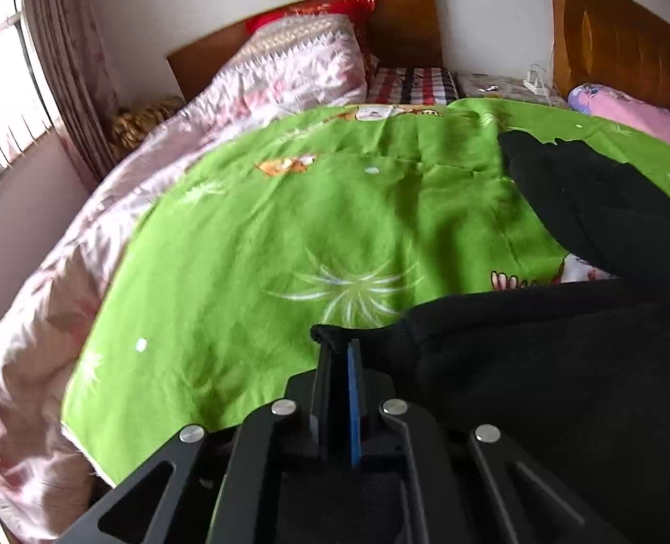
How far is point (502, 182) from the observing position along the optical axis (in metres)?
0.180

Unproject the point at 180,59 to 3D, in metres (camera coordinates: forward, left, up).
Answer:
(1.185, 0.875, 1.197)

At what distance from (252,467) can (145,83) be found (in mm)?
2092

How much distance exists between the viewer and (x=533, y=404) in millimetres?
88

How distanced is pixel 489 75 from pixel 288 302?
4.968ft

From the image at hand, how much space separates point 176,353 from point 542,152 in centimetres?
29.2

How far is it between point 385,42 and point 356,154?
1.296 metres

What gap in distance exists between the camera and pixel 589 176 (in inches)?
5.77

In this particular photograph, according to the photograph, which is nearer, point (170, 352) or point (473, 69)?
point (170, 352)

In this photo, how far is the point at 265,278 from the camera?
6.26 inches

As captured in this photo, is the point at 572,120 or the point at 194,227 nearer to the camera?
the point at 194,227

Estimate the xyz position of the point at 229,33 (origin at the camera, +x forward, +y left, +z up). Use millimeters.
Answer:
(1070, 539, 1204)

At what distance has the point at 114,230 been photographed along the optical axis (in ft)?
1.238

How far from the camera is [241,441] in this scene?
61mm

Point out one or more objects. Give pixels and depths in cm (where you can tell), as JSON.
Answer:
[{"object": "green sheet", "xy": [257, 230], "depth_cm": 18.2}, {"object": "wooden headboard", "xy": [405, 22]}]

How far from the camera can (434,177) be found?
18.8cm

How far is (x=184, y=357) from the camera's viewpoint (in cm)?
14.9

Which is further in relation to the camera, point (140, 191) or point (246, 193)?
point (140, 191)
